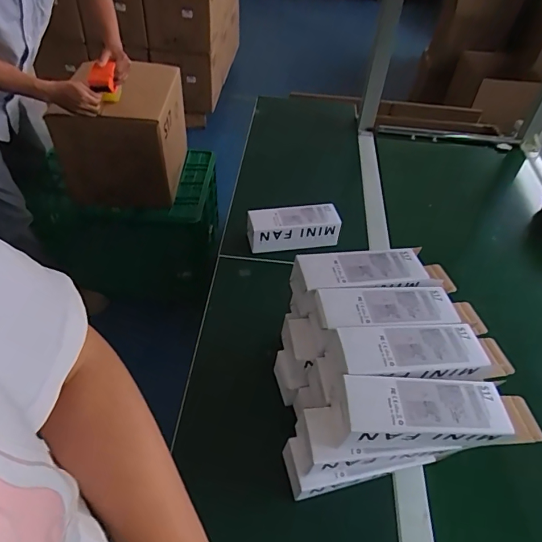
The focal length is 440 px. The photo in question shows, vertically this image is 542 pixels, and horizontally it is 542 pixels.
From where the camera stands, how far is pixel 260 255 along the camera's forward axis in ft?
2.859

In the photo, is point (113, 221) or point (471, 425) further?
point (113, 221)

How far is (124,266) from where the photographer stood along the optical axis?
1550 millimetres

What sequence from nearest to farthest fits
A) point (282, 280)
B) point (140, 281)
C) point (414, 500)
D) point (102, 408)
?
point (102, 408)
point (414, 500)
point (282, 280)
point (140, 281)

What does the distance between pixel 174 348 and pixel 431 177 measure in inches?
38.32

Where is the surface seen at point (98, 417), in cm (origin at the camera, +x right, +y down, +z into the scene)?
(-14.2, 12.0, 36.2)

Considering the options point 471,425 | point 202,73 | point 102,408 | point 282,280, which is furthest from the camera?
point 202,73

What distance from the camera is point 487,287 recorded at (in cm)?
121.7

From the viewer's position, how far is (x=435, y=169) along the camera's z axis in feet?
4.159

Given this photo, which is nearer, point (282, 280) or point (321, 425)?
point (321, 425)

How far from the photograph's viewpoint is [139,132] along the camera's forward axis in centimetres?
128.7

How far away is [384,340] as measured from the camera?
0.516 metres

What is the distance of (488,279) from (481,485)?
30.14 inches

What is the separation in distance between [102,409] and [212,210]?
1537 mm

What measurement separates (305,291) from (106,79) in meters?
1.016

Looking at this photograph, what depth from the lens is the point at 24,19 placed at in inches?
44.23

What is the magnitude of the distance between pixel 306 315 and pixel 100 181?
105.8cm

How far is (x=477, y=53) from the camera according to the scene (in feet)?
7.774

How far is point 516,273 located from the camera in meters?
1.140

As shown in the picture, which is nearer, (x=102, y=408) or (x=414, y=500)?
(x=102, y=408)

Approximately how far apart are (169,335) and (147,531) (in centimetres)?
119.1

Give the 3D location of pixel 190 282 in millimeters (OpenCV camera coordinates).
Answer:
(-288, 43, 1592)

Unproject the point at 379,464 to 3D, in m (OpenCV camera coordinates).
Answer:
(0.127, 0.227, 0.521)
